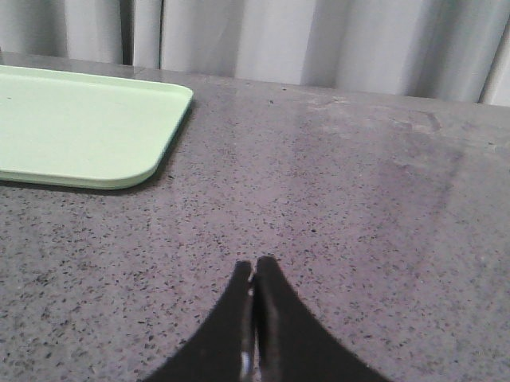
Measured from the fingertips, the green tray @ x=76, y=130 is 12.7 inches away.
